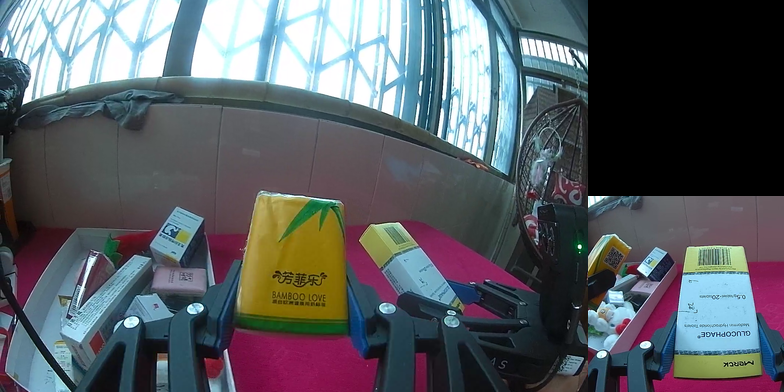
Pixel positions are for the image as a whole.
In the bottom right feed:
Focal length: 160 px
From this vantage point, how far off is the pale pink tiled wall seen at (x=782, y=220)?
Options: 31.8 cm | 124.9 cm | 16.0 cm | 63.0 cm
31.8 cm
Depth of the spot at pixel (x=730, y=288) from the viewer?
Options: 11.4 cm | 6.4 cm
11.4 cm
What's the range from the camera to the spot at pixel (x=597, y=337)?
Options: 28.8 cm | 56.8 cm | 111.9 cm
28.8 cm
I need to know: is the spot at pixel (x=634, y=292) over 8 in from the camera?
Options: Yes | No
Yes
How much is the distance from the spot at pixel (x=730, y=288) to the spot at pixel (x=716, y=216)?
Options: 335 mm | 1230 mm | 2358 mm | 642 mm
335 mm
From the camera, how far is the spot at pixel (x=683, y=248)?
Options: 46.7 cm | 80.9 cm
46.7 cm
